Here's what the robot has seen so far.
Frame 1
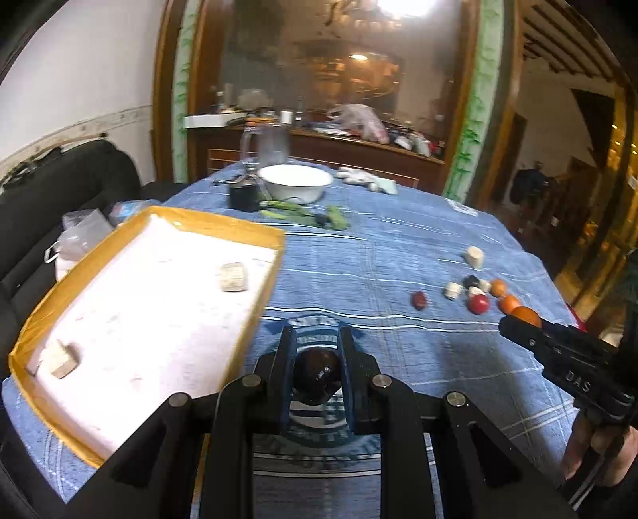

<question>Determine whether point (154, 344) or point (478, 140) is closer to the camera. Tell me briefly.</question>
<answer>point (154, 344)</answer>
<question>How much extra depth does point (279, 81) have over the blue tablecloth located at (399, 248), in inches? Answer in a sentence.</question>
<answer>Point (279, 81) is 21.0 inches farther back.</answer>
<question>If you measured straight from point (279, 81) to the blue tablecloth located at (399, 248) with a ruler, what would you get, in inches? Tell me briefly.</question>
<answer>approx 42.1 inches</answer>
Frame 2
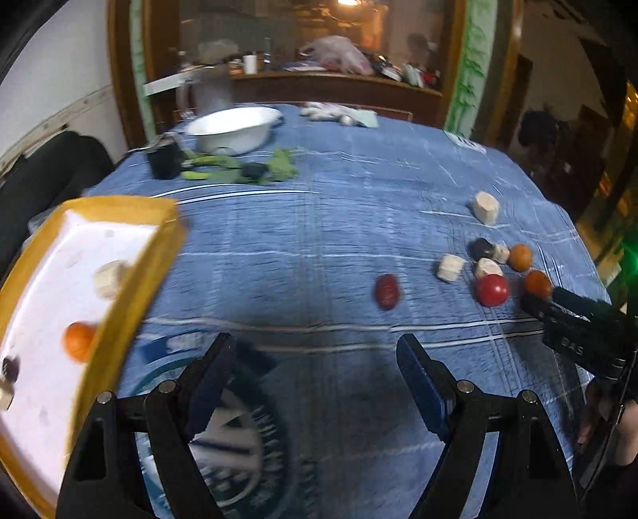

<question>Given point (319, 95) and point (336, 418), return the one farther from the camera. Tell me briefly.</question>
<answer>point (319, 95)</answer>
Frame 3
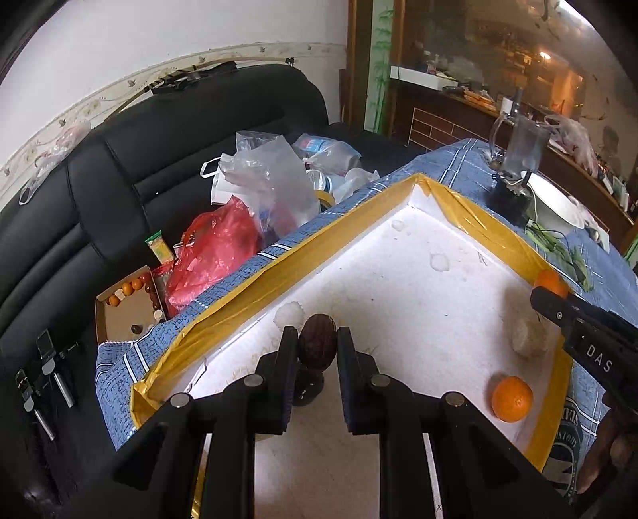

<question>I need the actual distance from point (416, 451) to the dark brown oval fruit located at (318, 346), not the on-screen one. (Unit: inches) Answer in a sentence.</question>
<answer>That's roughly 2.8 inches.</answer>
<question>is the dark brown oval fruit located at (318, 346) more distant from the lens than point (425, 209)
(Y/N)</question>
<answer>N</answer>
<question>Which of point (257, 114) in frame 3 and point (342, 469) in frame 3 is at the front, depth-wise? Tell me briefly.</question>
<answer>Should be point (342, 469) in frame 3.</answer>
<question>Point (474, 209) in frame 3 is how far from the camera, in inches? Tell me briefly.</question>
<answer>8.3 inches.</answer>
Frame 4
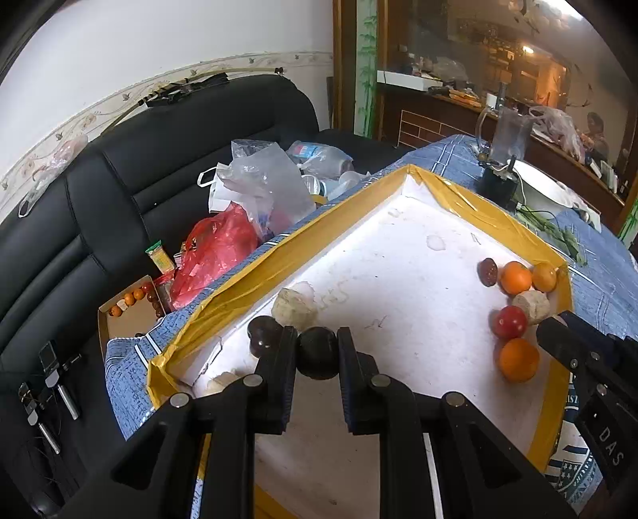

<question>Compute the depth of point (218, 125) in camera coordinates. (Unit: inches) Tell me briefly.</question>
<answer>Close to 27.3 inches.</answer>
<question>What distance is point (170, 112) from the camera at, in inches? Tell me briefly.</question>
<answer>Somewhere near 22.5 inches.</answer>
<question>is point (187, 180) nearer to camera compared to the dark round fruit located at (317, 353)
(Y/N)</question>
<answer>N</answer>
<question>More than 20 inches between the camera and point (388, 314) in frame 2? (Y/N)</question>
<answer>N</answer>
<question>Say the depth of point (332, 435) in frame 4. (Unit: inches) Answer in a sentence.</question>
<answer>That's 4.7 inches.</answer>
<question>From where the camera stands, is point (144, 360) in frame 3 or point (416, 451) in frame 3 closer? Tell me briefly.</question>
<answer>point (416, 451) in frame 3</answer>
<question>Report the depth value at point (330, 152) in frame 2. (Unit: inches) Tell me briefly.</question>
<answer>Depth: 13.4 inches.</answer>
